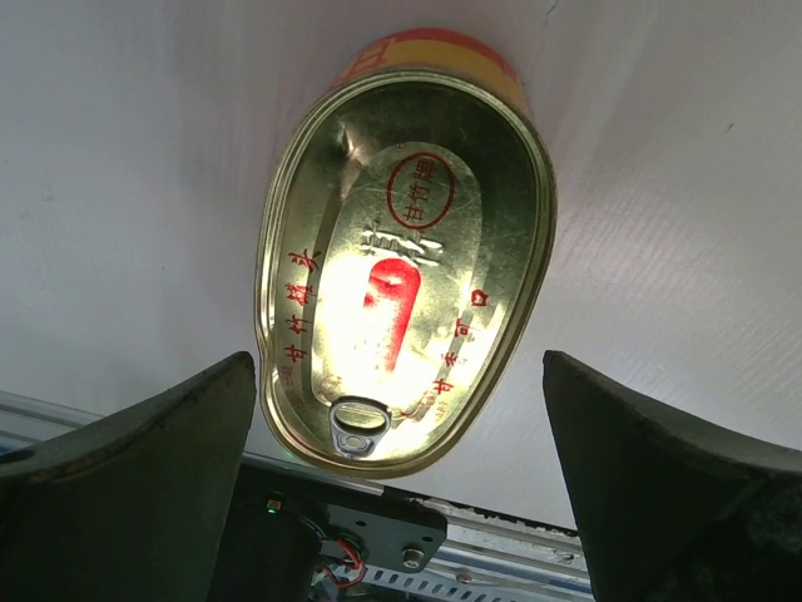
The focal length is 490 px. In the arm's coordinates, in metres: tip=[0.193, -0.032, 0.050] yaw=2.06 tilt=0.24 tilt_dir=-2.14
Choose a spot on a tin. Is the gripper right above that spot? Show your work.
Tin: at (407, 237)
Spot straight below the gripper: (397, 362)
Error right in the image ~ 0.004 m
Error up in the image ~ 0.046 m
Image right, in the arm's axes = (cos(yaw), sin(yaw)) = (cos(2.06), sin(2.06)) = (-0.470, 0.883)
Image up, in the arm's axes = (-sin(yaw), cos(yaw)) = (-0.883, -0.470)
Move = error right * image right + error up * image up = 0.004 * (-0.470, 0.883) + 0.046 * (-0.883, -0.470) = (-0.042, -0.018) m
Target = tip + move = (0.193, -0.032) + (-0.042, -0.018) = (0.151, -0.050) m
Distance to move = sqrt((-0.042)**2 + (-0.018)**2) = 0.046 m
Lined up (within 0.02 m)? 0.046 >= 0.02, so no
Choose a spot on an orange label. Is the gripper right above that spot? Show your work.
Orange label: at (441, 49)
Spot straight below the gripper: (397, 362)
Error right in the image ~ 0.010 m
Error up in the image ~ 0.084 m
Image right, in the arm's axes = (cos(yaw), sin(yaw)) = (cos(2.06), sin(2.06)) = (-0.470, 0.883)
Image up, in the arm's axes = (-sin(yaw), cos(yaw)) = (-0.883, -0.470)
Move = error right * image right + error up * image up = 0.010 * (-0.470, 0.883) + 0.084 * (-0.883, -0.470) = (-0.079, -0.031) m
Target = tip + move = (0.193, -0.032) + (-0.079, -0.031) = (0.114, -0.063) m
Distance to move = sqrt((-0.079)**2 + (-0.031)**2) = 0.085 m
Lined up (within 0.02 m)? 0.085 >= 0.02, so no
